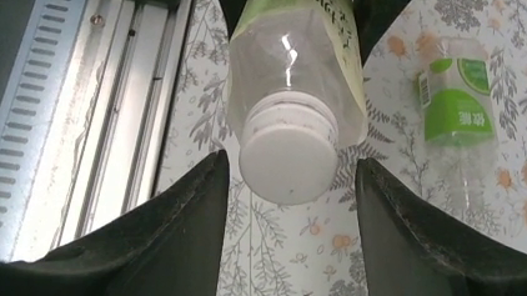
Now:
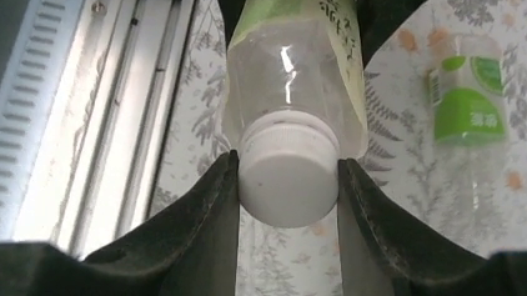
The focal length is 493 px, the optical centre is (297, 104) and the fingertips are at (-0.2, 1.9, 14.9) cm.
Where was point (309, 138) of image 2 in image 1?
[309, 116]
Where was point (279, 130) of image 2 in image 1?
[279, 109]
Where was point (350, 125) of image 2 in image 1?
[349, 109]
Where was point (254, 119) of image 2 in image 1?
[255, 102]
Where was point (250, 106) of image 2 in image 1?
[251, 91]
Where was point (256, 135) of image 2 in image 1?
[258, 115]
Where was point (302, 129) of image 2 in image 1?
[302, 108]
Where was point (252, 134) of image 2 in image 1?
[254, 115]
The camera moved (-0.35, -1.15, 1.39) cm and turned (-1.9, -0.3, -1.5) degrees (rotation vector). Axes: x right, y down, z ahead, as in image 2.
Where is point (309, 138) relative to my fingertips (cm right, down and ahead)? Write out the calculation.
Match in image 1: (309, 116)
Lens distortion: small
With the camera's turn undone = (309, 116) rotated by (1.9, 0.3, 1.5) degrees = (311, 100)
Parallax in y = 100 - 138 = -38 px
Pixels from centre = 100 - 104 = -4 px
Depth = (focal length * move down - pixels from centre * move ahead) / parallax = (493 * (-1.15) - (-4) * 1.39) / (-38) = (-566.95 - (-5.56)) / (-38) = -561.39 / (-38) = 14.8 cm
Right of the camera = (x - centre x) * depth / focal length = (309 - 297) * 14.8 / 493 = 0.4 cm
Down from the camera = (y - centre y) * depth / focal length = (138 - 104) * 14.8 / 493 = 1.0 cm
Offset = (right, down, depth) - fingertips = (0.4, 1.0, 14.8) - (-0.2, 1.9, 14.9) = (0.6, -0.9, -0.1) cm
Is that point where the fingertips would close? maybe
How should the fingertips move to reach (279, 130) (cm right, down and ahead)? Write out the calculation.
Match in image 1: (279, 109)
Lens distortion: small
With the camera's turn undone = (279, 109) rotated by (1.9, 0.3, 1.5) degrees = (282, 92)
Parallax in y = 92 - 130 = -38 px
Pixels from centre = 92 - 104 = -12 px
Depth = (focal length * move down - pixels from centre * move ahead) / parallax = (493 * (-1.15) - (-12) * 1.39) / (-38) = (-566.95 - (-16.68)) / (-38) = -550.27 / (-38) = 14.5 cm
Right of the camera = (x - centre x) * depth / focal length = (279 - 297) * 14.5 / 493 = -0.5 cm
Down from the camera = (y - centre y) * depth / focal length = (130 - 104) * 14.5 / 493 = 0.8 cm
Offset = (right, down, depth) - fingertips = (-0.5, 0.8, 14.5) - (-0.2, 1.9, 14.9) = (-0.3, -1.1, -0.4) cm
Is that point where the fingertips would close? maybe
